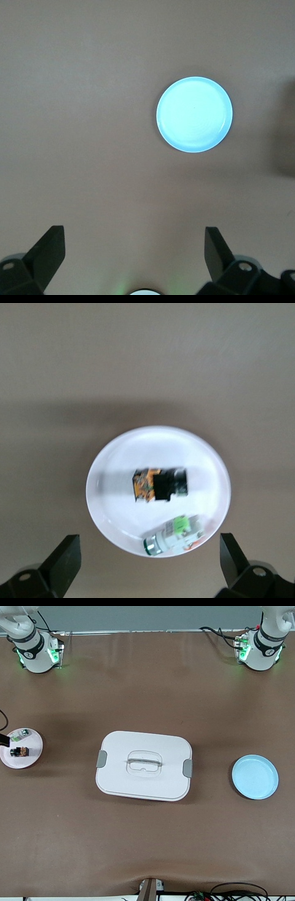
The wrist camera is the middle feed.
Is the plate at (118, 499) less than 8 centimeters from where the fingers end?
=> no
